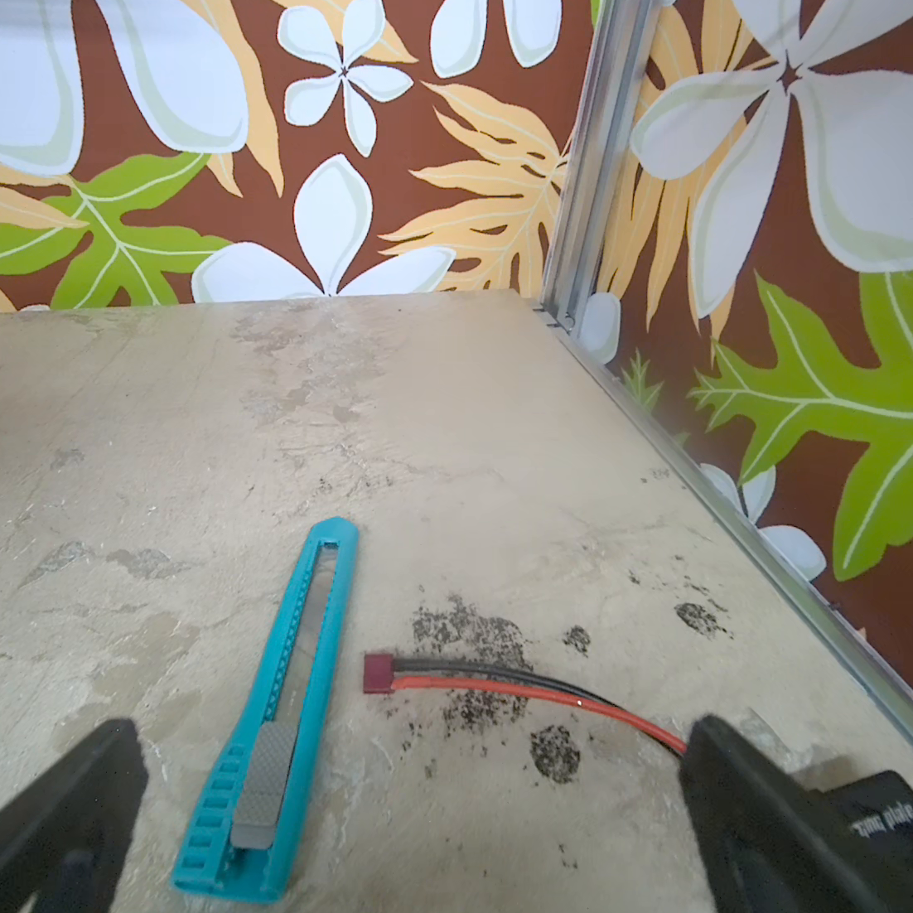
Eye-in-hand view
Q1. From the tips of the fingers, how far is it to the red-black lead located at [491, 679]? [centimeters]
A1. 13.8 cm from the fingertips.

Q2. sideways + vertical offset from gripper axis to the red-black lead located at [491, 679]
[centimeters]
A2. In the end effector's frame, pointing the fingers straight at the red-black lead located at [491, 679] calls for a shift of 3.1 cm to the right and 9.4 cm down.

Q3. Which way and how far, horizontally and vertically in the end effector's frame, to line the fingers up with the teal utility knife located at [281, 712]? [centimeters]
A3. Move 4.8 cm to the left and 8.7 cm down.

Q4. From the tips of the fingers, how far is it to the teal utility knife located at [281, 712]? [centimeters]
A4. 12.5 cm from the fingertips.

